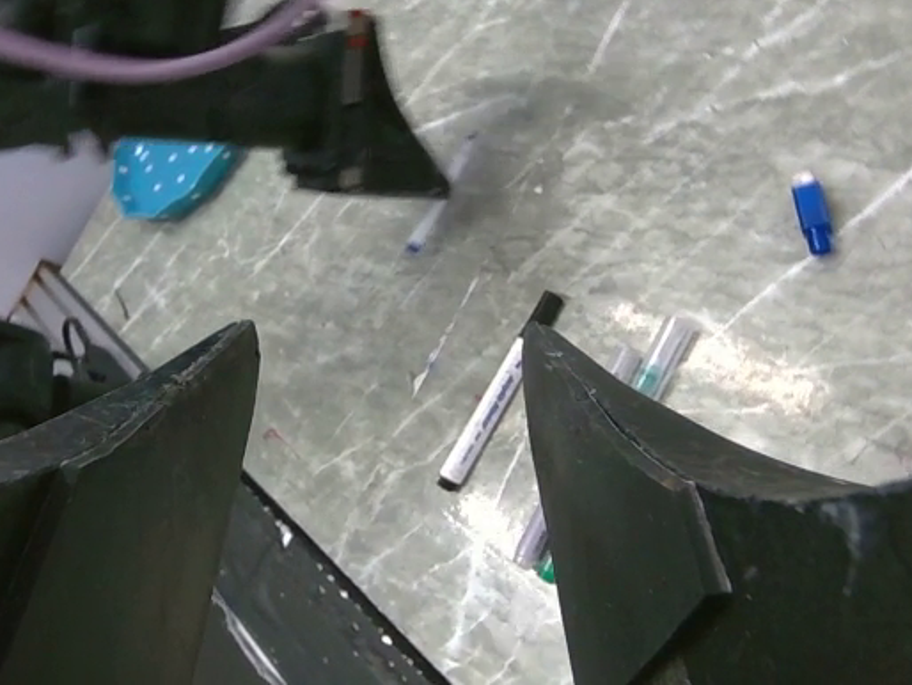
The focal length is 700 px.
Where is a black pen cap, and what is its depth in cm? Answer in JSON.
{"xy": [552, 304], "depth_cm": 38.6}
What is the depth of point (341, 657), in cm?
38.4
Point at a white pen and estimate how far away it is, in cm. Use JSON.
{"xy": [501, 391], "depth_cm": 38.2}
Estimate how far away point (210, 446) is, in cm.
11.4
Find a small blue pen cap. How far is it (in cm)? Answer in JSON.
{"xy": [809, 197], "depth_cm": 31.9}
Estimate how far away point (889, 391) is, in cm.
28.5
